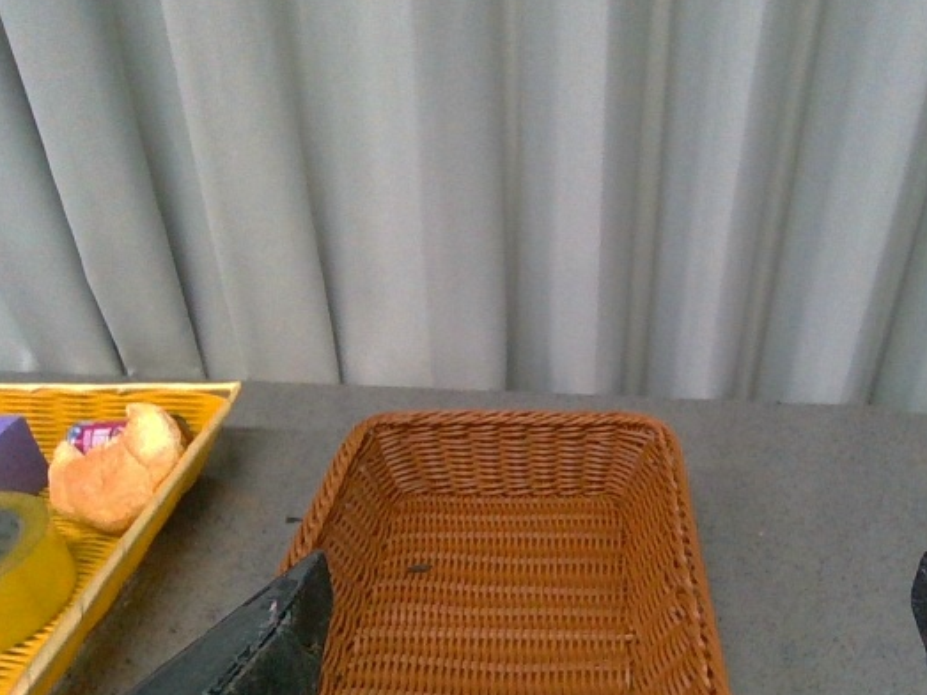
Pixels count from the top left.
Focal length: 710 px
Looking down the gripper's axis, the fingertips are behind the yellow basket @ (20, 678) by 15.2 centimetres.
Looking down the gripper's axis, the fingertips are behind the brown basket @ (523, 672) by 20.0 centimetres.
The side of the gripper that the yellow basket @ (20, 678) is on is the left.
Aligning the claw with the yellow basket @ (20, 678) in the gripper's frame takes 26.5 centimetres left and 21.2 centimetres down.
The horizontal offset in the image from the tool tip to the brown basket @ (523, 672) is 2.4 centimetres left.
